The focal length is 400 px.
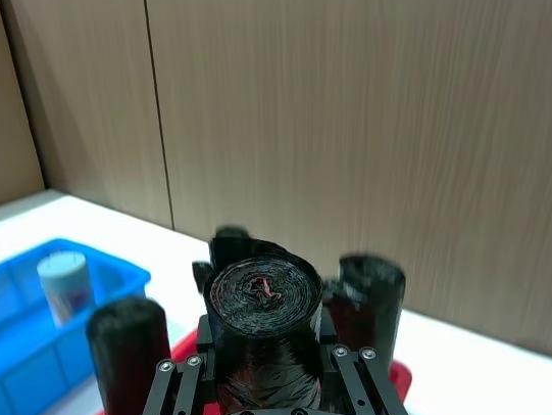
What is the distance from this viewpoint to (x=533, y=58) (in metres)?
0.340

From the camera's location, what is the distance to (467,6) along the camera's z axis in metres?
0.351

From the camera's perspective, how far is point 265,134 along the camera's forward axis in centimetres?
51.3

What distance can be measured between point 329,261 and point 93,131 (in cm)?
48.4

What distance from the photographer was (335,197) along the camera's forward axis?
0.491 meters

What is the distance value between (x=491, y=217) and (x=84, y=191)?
2.368 feet

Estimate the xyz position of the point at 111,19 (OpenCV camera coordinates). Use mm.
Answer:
(-247, -282, 585)

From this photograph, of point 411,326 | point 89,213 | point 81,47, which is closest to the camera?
point 411,326

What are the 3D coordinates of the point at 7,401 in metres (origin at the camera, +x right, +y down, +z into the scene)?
(-0.221, 0.160, 0.320)

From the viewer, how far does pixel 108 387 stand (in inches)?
9.21

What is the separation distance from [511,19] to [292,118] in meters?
0.233

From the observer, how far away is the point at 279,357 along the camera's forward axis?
124 mm

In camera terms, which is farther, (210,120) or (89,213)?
(89,213)

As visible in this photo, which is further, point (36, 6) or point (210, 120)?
point (36, 6)

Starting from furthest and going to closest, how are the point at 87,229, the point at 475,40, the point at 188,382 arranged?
the point at 87,229, the point at 475,40, the point at 188,382

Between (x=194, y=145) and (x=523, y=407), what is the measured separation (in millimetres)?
485

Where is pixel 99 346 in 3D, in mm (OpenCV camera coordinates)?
(-99, 77, 220)

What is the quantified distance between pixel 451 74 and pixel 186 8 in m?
0.336

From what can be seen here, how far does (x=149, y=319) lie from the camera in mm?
227

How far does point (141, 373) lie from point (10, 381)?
0.171 m

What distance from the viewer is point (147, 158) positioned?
65.3 cm

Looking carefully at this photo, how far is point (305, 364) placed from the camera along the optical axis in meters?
0.133

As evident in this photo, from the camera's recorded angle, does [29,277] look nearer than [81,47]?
Yes
